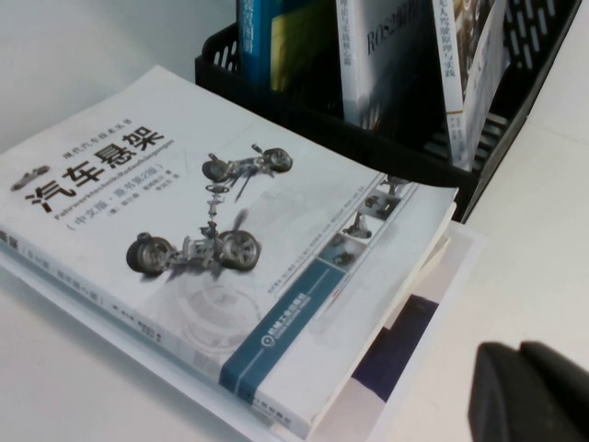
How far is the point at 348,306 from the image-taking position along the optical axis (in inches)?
12.31

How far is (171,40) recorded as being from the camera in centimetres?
68.5

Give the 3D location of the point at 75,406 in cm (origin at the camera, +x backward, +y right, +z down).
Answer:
(-34.3, -13.2, 10.6)

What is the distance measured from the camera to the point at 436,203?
37.3 cm

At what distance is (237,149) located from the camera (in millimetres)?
405

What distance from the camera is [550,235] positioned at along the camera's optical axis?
0.506 meters

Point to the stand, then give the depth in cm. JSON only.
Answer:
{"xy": [442, 169], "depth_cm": 41.0}

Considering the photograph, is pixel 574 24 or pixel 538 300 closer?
pixel 538 300

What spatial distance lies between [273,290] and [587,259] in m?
0.318

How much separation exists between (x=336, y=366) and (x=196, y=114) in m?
0.235

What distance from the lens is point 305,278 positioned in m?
0.326

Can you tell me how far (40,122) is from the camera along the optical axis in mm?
536

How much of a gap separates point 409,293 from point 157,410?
0.589 feet

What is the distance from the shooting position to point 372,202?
0.378 m

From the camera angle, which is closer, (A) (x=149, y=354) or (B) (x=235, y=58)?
(A) (x=149, y=354)

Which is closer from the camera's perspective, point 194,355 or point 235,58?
point 194,355

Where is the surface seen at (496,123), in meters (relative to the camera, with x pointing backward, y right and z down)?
(-0.624, 0.226, -0.121)

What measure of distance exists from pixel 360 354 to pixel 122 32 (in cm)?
55.0
